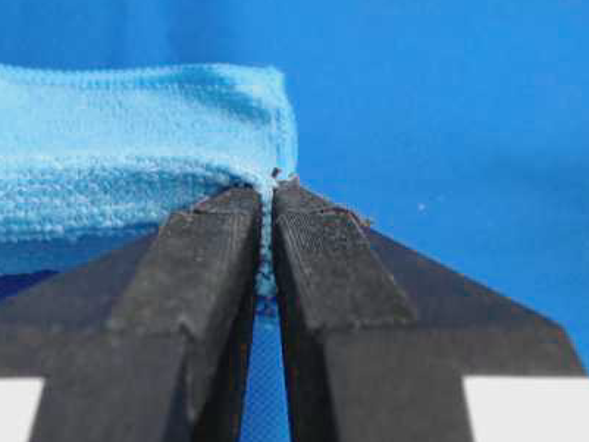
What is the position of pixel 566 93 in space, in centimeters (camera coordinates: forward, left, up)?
(24.9, -7.2, 3.4)

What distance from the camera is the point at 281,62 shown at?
0.239 meters

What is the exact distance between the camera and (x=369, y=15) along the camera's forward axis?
0.250 meters

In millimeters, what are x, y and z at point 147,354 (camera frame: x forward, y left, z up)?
(77, 12, -11)

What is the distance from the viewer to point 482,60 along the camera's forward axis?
0.250m

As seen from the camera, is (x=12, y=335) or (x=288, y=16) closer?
(x=12, y=335)

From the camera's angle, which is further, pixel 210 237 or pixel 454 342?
pixel 210 237

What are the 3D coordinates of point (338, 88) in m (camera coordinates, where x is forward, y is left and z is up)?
(0.238, -0.011, 0.034)

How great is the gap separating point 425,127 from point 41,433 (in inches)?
7.09

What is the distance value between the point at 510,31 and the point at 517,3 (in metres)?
0.011

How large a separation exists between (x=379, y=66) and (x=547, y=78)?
1.81 inches

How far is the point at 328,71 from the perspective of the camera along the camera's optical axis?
24.0 centimetres

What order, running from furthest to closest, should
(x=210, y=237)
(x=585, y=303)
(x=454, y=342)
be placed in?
(x=585, y=303), (x=210, y=237), (x=454, y=342)

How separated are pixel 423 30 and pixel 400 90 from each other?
0.073 ft

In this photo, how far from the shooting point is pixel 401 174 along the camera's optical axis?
0.229 m

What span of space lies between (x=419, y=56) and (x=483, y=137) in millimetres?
28

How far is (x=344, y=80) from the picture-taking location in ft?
0.785

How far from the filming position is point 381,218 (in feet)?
0.731

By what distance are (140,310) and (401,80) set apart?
167mm

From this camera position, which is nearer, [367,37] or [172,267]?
[172,267]

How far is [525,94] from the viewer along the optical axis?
0.809 feet

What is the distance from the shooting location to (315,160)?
0.227 meters

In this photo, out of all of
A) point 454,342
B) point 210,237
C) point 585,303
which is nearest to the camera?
point 454,342
